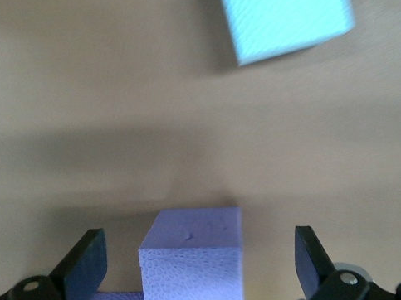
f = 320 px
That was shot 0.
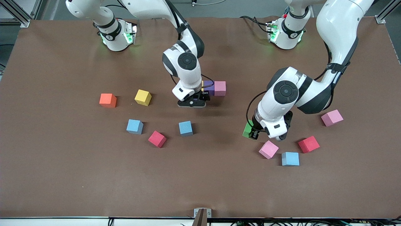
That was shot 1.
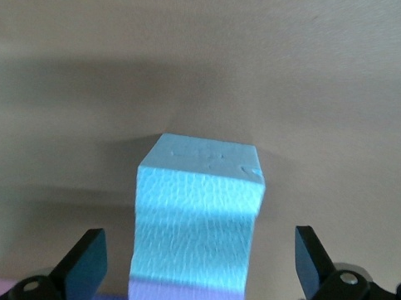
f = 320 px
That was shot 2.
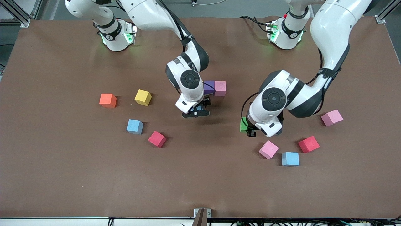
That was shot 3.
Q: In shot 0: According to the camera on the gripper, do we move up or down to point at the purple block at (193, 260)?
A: down
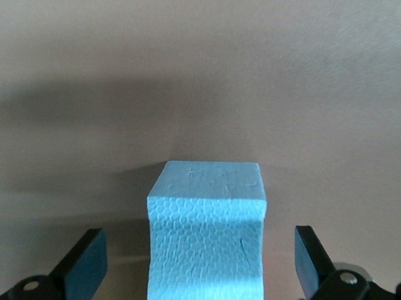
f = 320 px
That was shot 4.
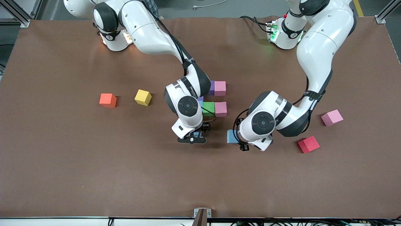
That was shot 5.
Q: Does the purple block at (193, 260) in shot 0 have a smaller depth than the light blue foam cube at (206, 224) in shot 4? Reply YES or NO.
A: NO
